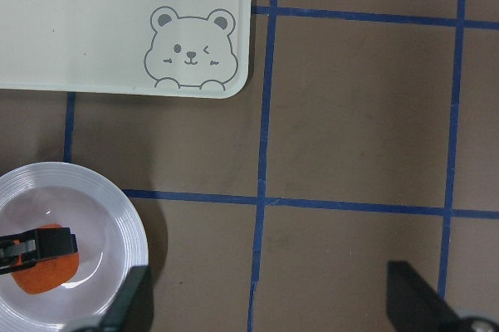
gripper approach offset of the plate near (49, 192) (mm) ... 299
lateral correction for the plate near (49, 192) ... left
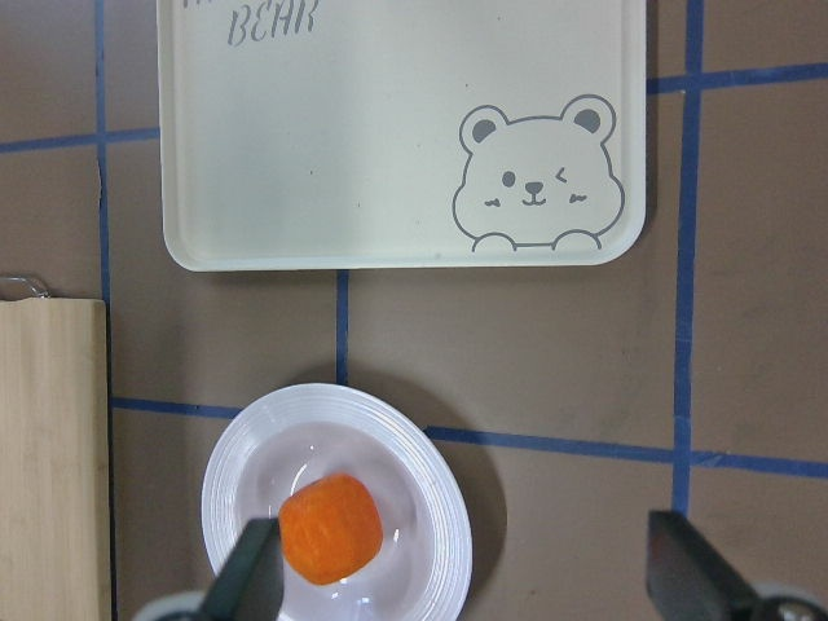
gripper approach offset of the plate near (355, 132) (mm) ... 308
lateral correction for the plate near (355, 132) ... left
